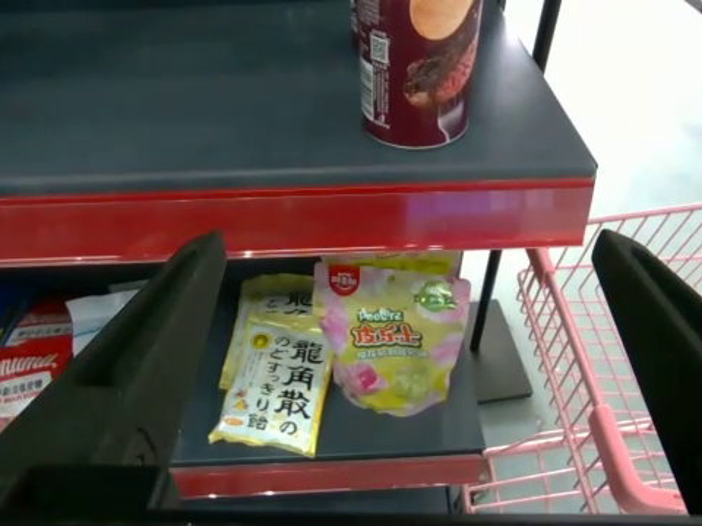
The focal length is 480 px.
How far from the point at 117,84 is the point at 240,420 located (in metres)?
0.421

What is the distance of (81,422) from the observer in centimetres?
7.0

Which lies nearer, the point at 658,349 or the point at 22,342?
the point at 658,349

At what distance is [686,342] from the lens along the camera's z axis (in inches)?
3.22

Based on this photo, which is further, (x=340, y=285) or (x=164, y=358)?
(x=340, y=285)

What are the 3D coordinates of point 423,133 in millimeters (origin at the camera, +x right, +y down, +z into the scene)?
(43, -76, 278)

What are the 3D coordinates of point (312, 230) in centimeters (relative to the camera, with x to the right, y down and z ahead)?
(-2.2, -1.9, 27.4)

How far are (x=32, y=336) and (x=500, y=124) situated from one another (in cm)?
67.4

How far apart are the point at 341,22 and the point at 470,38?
0.771 feet

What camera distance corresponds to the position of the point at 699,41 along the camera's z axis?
2.329 metres

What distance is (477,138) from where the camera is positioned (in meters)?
0.296

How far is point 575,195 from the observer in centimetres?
28.1

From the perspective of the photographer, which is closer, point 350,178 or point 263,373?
point 350,178

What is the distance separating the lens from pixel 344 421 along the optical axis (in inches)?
25.41

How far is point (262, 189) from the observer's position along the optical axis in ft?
0.875

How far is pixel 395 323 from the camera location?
22.05 inches

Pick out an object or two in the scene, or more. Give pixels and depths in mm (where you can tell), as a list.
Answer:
- pink cart (606, 453)
- shelf (341, 219): 273 mm

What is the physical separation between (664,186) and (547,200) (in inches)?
72.61
